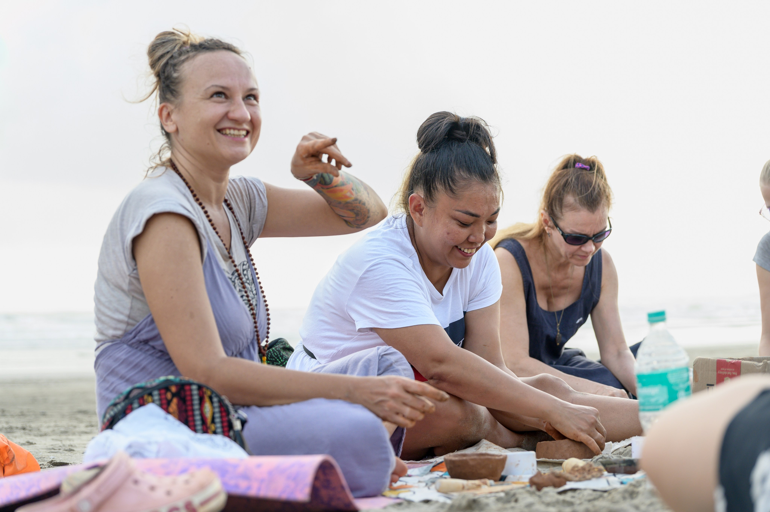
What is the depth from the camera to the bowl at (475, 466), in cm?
260.0
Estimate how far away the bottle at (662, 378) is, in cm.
235.6
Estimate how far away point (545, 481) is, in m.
2.415
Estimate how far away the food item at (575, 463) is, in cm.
262.0
